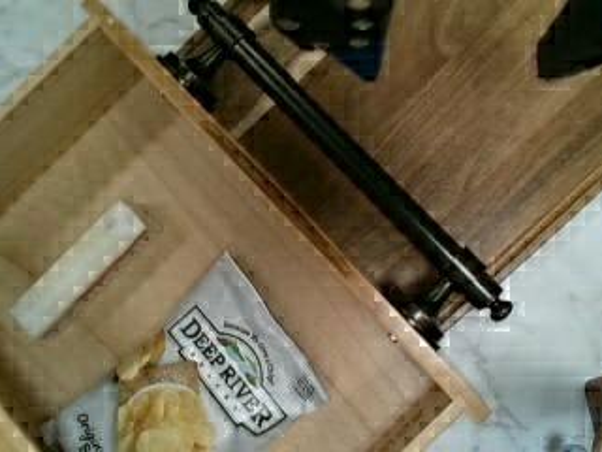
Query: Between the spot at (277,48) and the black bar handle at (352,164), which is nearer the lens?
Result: The black bar handle at (352,164)
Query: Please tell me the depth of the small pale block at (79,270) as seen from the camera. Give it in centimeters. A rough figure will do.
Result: 43 cm
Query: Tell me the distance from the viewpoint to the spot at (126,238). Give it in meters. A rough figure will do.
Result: 0.43 m
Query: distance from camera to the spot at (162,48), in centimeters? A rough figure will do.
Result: 49 cm
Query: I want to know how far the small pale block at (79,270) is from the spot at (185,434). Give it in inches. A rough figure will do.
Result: 5 in
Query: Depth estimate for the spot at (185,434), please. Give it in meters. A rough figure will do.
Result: 0.40 m
